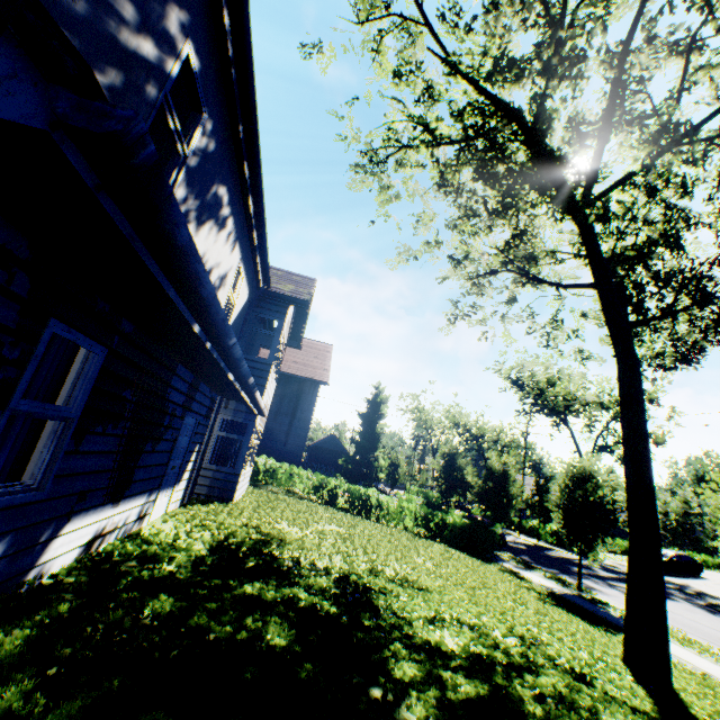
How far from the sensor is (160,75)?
12.2 ft

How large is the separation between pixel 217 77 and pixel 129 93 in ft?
7.43

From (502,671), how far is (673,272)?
14.5 m

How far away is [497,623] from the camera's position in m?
7.40

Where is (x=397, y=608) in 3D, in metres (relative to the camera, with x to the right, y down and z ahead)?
(0.67, 4.38, 6.36)

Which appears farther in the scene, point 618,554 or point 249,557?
point 618,554

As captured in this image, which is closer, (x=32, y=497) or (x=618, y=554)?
(x=32, y=497)

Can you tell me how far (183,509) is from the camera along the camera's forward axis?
9.22 meters

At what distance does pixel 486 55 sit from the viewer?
29.3 ft

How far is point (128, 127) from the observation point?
3.91 feet

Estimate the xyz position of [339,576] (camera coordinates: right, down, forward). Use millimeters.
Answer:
(-404, 4202, 6984)

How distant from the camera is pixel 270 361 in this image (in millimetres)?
11797

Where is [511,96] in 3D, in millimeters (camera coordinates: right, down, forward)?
(4945, -8622, 11766)

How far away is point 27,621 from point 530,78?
15.9 metres

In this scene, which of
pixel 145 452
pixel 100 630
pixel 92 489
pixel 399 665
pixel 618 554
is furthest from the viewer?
pixel 618 554

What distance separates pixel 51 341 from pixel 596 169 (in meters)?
13.0

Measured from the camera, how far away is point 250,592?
4.93 meters

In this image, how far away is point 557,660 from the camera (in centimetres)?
651

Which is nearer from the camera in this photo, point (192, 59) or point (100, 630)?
point (100, 630)

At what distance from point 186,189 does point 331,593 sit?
6590mm

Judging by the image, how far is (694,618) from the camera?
16688mm

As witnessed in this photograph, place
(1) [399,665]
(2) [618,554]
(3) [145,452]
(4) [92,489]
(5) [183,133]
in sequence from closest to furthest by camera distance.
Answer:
(1) [399,665] → (4) [92,489] → (5) [183,133] → (3) [145,452] → (2) [618,554]

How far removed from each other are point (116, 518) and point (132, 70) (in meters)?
5.76
